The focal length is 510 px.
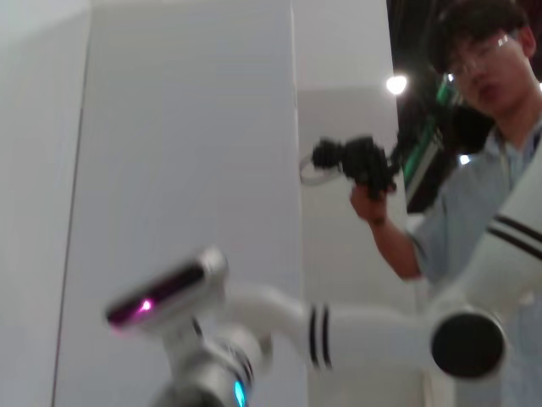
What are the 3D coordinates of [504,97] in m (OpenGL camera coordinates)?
(0.451, 0.206, -0.984)

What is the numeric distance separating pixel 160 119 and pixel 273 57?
0.24 m

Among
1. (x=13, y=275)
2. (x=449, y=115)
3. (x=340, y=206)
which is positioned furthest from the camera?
(x=340, y=206)

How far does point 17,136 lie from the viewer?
0.76 meters

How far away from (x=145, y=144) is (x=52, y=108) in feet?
0.52

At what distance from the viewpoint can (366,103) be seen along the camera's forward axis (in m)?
2.14

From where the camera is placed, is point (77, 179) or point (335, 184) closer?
point (77, 179)

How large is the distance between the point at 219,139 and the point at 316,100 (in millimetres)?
1321

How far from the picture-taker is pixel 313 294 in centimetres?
189.7

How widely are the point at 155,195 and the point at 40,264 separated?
21.5 centimetres

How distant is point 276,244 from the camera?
873 millimetres

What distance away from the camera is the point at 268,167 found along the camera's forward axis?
0.91m

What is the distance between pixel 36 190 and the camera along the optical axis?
797mm

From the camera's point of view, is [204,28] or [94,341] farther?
[204,28]

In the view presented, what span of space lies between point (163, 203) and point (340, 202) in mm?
1207

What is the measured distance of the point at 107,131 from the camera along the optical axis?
93.6 centimetres

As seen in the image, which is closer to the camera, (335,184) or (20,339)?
(20,339)

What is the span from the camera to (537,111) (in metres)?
0.97

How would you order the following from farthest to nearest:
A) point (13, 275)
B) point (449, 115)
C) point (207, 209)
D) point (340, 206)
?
point (340, 206) > point (449, 115) > point (207, 209) > point (13, 275)

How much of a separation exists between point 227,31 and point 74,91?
0.986 feet

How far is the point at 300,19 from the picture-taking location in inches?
91.07

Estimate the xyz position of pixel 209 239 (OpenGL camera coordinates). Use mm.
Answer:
(-95, -57, -876)

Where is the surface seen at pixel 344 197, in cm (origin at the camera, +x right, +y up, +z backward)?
(30.8, 3.5, -201.4)
